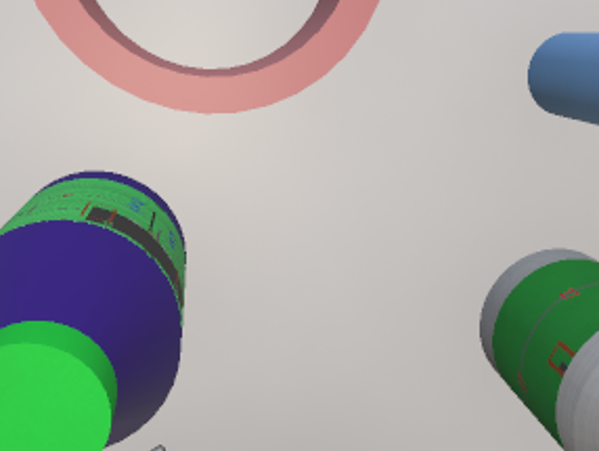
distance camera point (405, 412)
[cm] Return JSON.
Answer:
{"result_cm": 31.2}
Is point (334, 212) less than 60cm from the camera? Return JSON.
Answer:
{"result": true}
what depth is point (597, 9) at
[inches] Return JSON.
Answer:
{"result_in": 11.4}
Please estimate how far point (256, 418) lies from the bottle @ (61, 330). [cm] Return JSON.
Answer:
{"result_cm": 14.5}
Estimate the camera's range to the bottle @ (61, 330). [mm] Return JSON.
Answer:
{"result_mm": 173}
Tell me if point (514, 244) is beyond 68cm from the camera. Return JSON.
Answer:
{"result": false}
